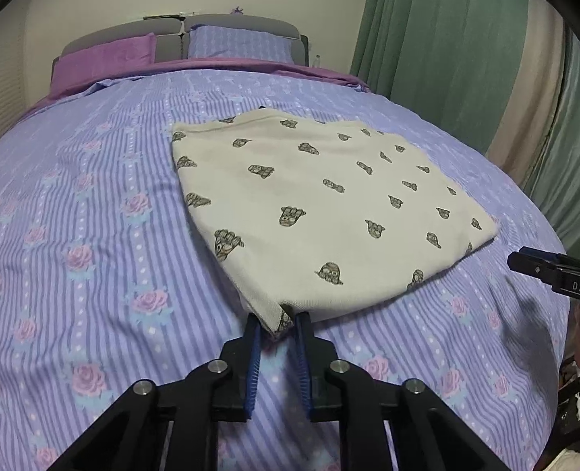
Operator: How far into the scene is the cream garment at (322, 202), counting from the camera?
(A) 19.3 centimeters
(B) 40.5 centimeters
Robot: A
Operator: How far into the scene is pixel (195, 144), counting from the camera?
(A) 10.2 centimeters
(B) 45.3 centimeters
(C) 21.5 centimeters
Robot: C
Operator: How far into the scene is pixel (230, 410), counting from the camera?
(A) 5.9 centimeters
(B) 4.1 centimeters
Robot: A
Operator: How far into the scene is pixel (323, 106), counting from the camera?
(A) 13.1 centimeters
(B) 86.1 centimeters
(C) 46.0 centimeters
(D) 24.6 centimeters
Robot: C
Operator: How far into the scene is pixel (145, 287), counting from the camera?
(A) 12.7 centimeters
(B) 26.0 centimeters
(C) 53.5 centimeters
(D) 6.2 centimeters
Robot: A
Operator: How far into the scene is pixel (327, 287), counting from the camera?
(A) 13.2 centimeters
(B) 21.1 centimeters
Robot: A
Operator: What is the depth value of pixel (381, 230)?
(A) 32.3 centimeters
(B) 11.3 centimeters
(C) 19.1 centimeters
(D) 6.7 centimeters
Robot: C
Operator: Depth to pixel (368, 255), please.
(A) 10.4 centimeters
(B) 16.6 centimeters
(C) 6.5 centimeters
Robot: B
